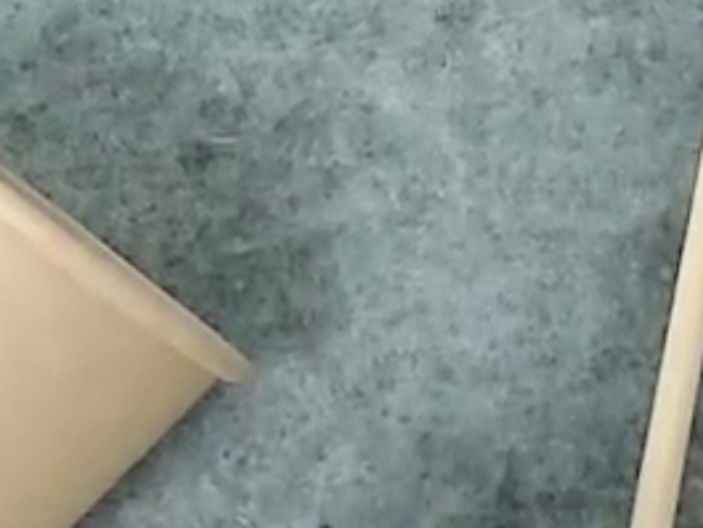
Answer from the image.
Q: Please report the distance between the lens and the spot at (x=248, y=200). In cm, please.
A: Around 19.5 centimeters.
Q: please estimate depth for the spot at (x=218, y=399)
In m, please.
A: 0.184 meters or so.
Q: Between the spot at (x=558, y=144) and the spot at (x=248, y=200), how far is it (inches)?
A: They're about 2.0 inches apart.
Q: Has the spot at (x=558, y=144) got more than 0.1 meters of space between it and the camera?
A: yes
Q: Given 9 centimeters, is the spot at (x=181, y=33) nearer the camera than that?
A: no
